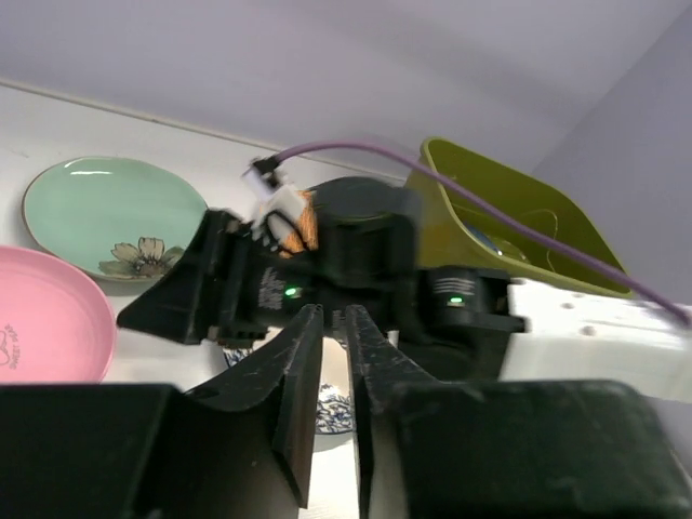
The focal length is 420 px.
Which one is more distant from the lens: the surface at 44,94 or the surface at 561,455?
surface at 44,94
What's the length of the vector from the surface at 101,240 to the surface at 193,77? (in m) Number only.
0.313
Which is the closer of the two, the surface at 18,214 or the surface at 193,77?
surface at 18,214
